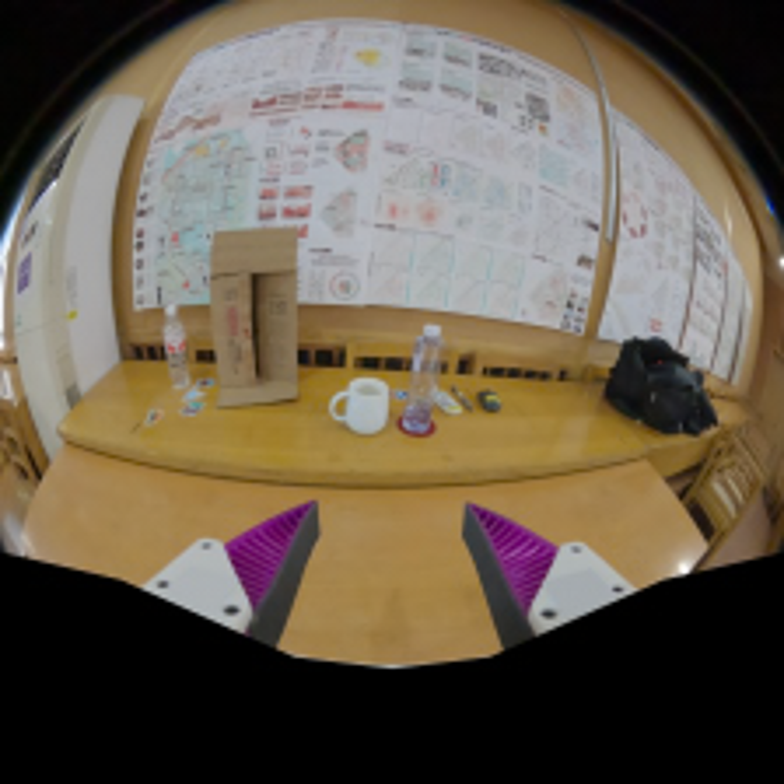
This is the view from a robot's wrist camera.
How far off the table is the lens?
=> 17.5 inches
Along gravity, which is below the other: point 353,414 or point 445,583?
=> point 445,583
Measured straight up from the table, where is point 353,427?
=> 2.5 inches
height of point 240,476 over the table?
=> 0.6 inches
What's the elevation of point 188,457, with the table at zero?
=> 1.8 inches
